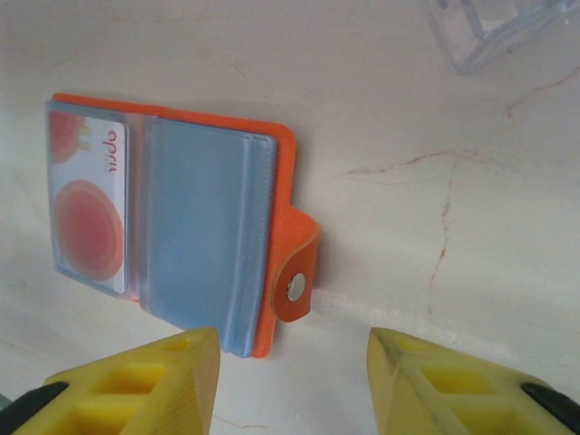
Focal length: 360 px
Prompt: Which is the more faraway one, the point at (40,333) or the point at (388,268)?
Response: The point at (40,333)

Prompt: In this picture, how far from the camera is the point at (395,223) (centimetres)?
Response: 13.0 cm

Prompt: Say the depth of the point at (352,160). Use centimetres.
Response: 13.2 cm

Prompt: Does the point at (445,29) fall at a range of less than 20 cm from the camera? (Y/N)
Response: Y

Prompt: Please determine how far apart the point at (40,333) and the point at (395,223) are. Use centimetres.
Response: 25.1 cm

Prompt: Determine the distance from the point at (169,14) to the point at (445,29). Use centimetres.
Response: 11.2 cm

Prompt: How far back from the lens is the point at (59,72) (centimetres)?
Response: 18.5 cm

